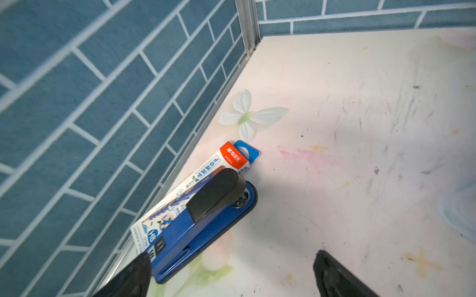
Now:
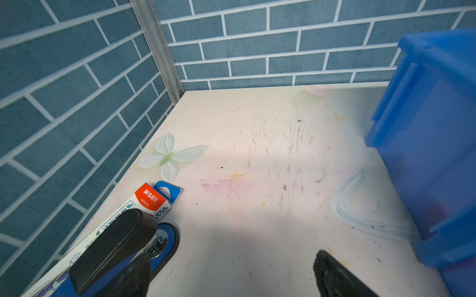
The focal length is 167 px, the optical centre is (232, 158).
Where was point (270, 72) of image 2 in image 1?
[385, 7]
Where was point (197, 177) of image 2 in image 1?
[275, 142]
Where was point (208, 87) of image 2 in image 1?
[290, 31]
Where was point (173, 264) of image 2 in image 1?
[254, 216]
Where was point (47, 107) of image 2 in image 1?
[153, 62]
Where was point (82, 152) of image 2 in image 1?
[175, 104]
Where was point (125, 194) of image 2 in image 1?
[210, 148]
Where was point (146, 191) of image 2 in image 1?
[229, 149]
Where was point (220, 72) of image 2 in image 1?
[309, 10]
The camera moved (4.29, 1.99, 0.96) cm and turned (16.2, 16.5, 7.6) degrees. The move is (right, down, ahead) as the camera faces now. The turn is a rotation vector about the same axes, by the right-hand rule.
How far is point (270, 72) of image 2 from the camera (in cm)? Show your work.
Match in image 1: (385, 7)
Lens distortion: small, but non-square pixels can throw off triangulation
Depth ~ 40.6 cm
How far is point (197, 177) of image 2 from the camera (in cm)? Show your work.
Match in image 1: (275, 142)
Lens distortion: small
Without the rotation = (275, 142) rotated by (-16.2, -16.5, -7.6) degrees = (227, 187)
Disparity in x = 227 - 197 = 30 px
Pixels from centre = 227 - 232 = -5 px
Depth = (focal length * move right - pixels from centre * move ahead) / disparity = (167 * 4.29 - (-5) * 0.96) / 30 = (716.43 - (-4.8)) / 30 = 721.23 / 30 = 24.0 cm
